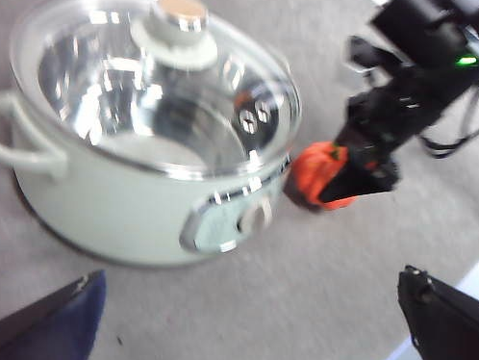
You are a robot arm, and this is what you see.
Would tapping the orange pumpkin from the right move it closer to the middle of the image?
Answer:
Yes
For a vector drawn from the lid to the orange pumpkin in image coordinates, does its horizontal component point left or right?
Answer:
Right
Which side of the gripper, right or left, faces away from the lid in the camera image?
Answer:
Right
